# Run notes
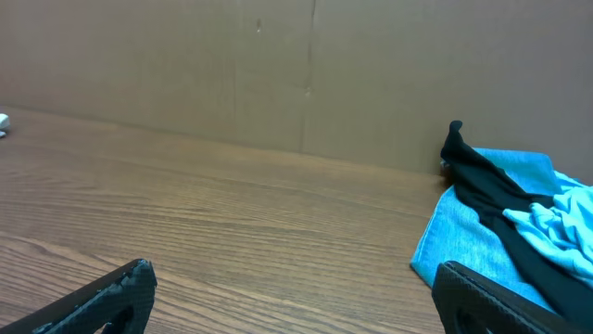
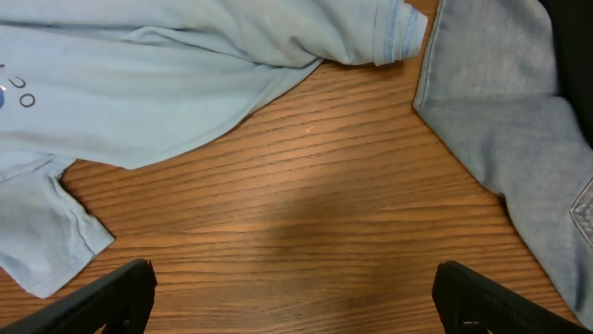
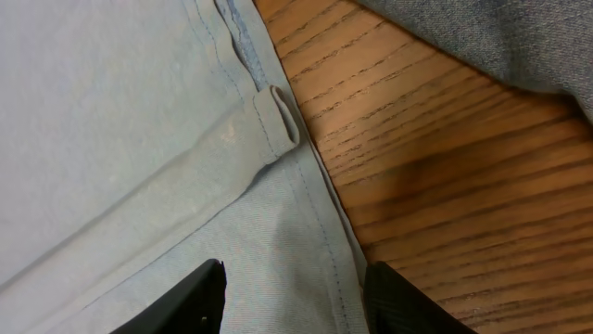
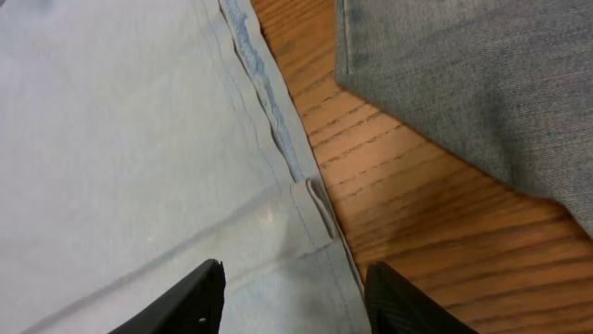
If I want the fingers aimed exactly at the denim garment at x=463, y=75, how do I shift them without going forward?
68 mm right, then 54 mm up

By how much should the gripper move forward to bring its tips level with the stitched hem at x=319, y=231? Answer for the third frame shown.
41 mm

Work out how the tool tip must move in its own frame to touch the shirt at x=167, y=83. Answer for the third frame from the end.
120 mm left, then 24 mm up, then 214 mm forward

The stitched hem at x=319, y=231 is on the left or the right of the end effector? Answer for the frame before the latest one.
Right

